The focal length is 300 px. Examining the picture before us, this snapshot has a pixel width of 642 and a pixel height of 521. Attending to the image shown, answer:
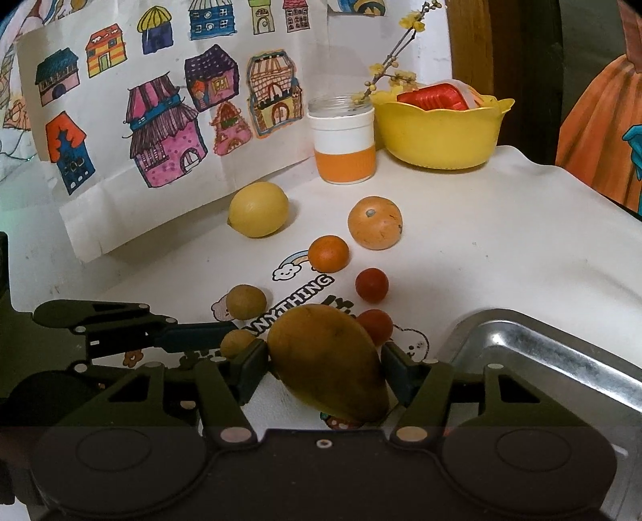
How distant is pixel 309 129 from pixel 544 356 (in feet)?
1.193

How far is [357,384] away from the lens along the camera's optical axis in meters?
0.121

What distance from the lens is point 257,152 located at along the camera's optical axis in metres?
0.323

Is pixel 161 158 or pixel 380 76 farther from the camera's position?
pixel 380 76

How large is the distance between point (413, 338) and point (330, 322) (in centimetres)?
8.4

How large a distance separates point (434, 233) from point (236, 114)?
9.48 inches

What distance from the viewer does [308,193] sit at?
1.205 ft

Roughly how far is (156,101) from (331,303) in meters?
0.251

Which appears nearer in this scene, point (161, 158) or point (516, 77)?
point (161, 158)

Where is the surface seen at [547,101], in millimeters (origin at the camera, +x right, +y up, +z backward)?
(489, 380, -431)

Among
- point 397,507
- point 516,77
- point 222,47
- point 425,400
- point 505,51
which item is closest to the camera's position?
point 397,507

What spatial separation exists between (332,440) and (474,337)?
0.149 meters

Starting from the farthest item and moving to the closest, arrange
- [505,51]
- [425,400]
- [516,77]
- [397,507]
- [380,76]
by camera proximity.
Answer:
[516,77] > [505,51] > [380,76] > [425,400] > [397,507]

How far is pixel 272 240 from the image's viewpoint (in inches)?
11.75

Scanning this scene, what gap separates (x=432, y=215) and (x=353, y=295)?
0.138 meters

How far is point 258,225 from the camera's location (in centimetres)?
28.3

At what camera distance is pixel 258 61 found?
26.9 cm

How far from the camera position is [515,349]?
16.3 cm

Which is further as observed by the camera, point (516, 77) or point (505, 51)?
point (516, 77)

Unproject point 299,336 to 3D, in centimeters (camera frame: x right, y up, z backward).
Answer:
(-1.0, -2.6, -12.9)

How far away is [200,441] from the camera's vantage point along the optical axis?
51 mm

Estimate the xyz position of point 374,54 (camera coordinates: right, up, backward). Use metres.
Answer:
(0.078, 0.343, -0.367)

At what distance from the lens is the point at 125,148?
0.227 meters
